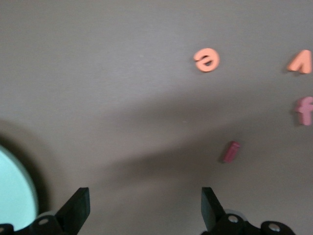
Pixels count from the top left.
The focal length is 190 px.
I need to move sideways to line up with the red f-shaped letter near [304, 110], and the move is 0.180 m right.
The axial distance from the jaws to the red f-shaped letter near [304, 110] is 0.060 m.
